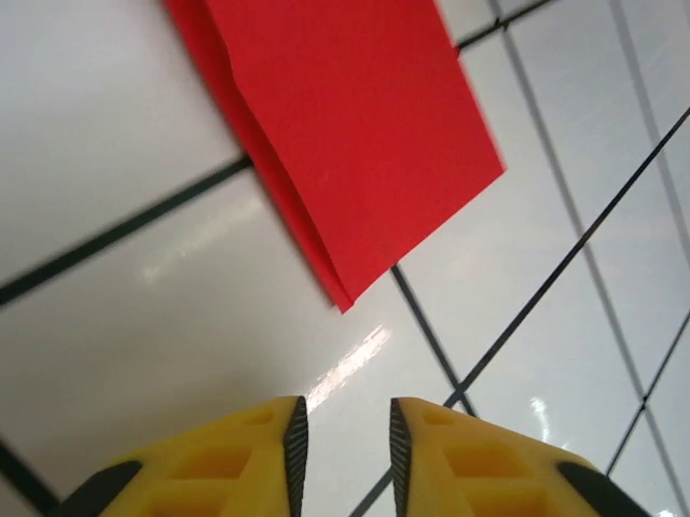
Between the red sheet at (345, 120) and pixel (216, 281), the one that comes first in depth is pixel (216, 281).
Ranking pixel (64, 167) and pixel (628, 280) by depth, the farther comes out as pixel (628, 280).
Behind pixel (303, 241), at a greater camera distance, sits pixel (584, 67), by 3 inches.
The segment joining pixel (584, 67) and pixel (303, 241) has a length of 7 inches.
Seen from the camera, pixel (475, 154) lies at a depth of 6 inches.
